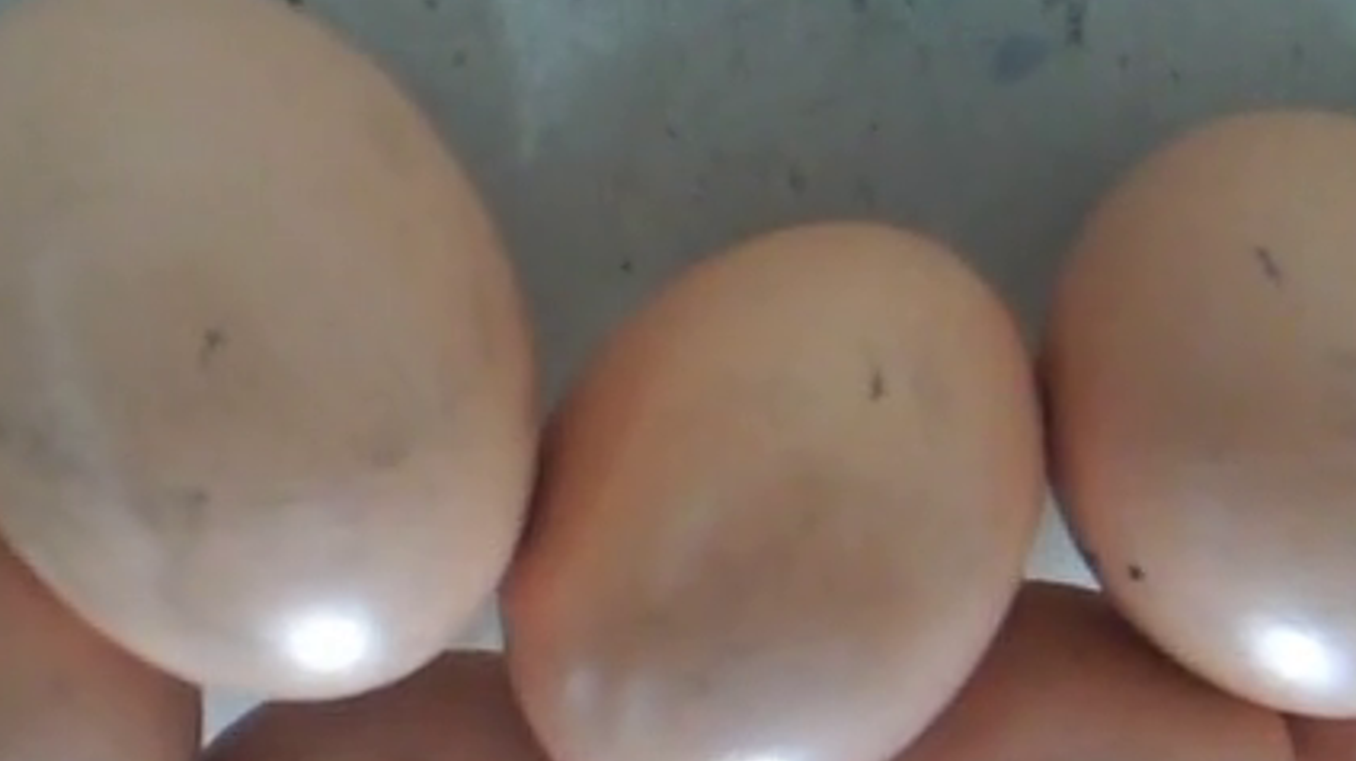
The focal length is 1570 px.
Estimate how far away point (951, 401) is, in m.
0.117
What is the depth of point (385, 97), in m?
0.110
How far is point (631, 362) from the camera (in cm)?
12.3
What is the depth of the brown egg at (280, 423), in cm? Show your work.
Actual size ≈ 5.2 cm
Endpoints: (7, 14), (433, 652)
Size in the image = √((433 - 7)² + (652 - 14)²) = 767 px
Depth = focal length × actual size / size in the image = 1570 × 5.2 / 767 = 10.6 cm
